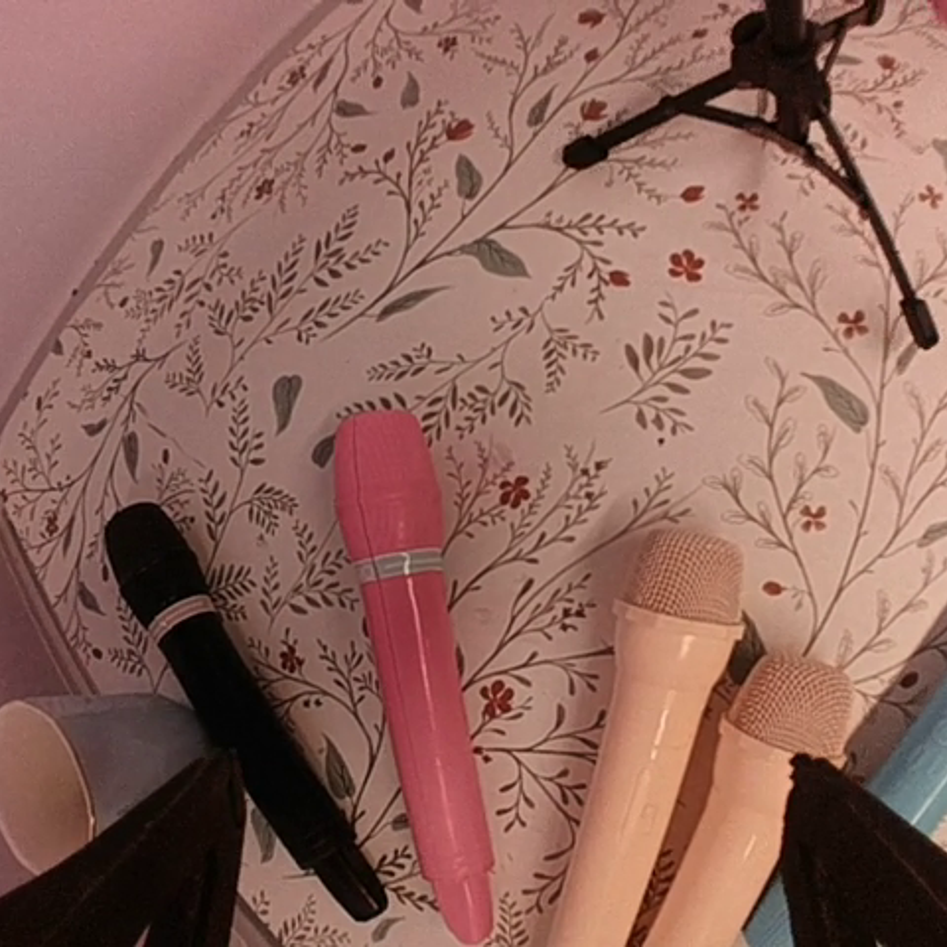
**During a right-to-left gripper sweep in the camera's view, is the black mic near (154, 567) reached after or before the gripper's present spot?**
after

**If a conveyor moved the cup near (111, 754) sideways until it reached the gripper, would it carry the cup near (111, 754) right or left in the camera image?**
right

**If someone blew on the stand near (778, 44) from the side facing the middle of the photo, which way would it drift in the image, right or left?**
right

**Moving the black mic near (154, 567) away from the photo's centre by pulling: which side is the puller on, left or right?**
left

